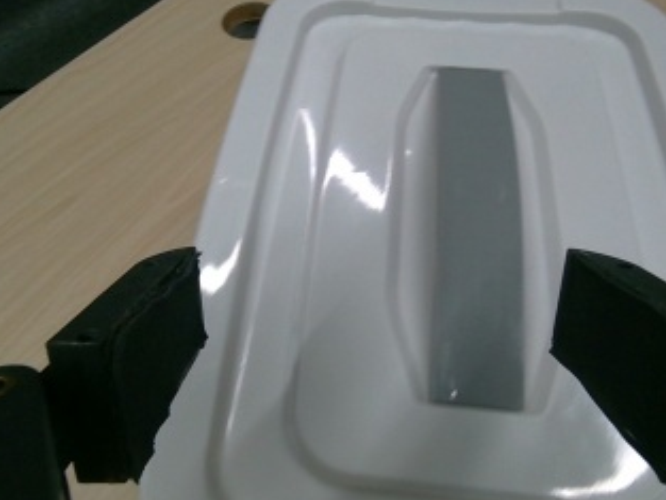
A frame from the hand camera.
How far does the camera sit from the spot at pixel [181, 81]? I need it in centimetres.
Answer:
Estimated at 36.7 cm.
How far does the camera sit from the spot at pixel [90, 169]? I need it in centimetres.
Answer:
Estimated at 32.9 cm.
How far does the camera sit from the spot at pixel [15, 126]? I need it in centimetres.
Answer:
Estimated at 35.0 cm.
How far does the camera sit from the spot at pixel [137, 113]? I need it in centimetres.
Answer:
Estimated at 35.2 cm.
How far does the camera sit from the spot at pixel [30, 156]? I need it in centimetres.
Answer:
Estimated at 33.6 cm.
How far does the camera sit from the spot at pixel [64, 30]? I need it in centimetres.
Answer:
Estimated at 139.3 cm.
